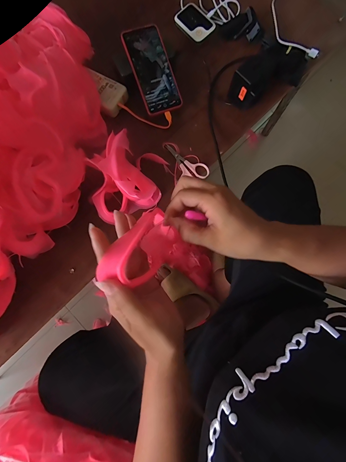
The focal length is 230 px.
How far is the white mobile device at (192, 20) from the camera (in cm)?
52.3
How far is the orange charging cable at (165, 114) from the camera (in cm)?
48.0
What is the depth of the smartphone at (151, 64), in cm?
46.0
